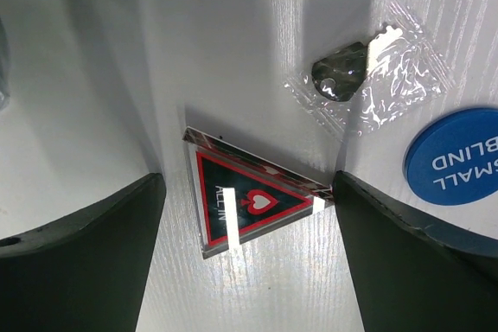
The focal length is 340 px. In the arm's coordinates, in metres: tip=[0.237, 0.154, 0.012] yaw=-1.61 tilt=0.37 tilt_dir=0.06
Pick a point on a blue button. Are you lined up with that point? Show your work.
Blue button: at (463, 158)
Going straight down, the gripper lands at: (246, 179)
Gap right in the image: about 0.091 m
Gap up in the image: about 0.014 m
Image right, in the arm's axes = (cos(yaw), sin(yaw)) = (cos(-1.61), sin(-1.61)) = (-0.039, -0.999)
Image up, in the arm's axes = (-sin(yaw), cos(yaw)) = (0.999, -0.039)
Move = gap right * image right + gap up * image up = 0.091 * (-0.039, -0.999) + 0.014 * (0.999, -0.039) = (0.010, -0.091) m
New position = tip + move = (0.237, 0.154) + (0.010, -0.091) = (0.247, 0.063) m
Length of the move = sqrt(0.010^2 + (-0.091)^2) = 0.092 m
Lined up (within 0.02 m)? 0.092 >= 0.02, so no
